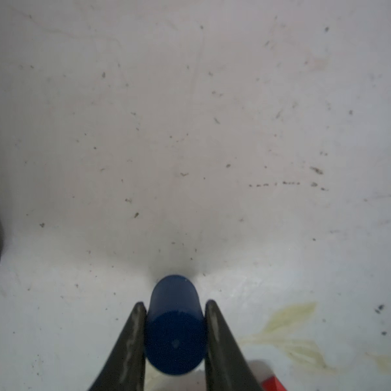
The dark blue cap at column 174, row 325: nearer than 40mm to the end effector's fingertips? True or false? True.
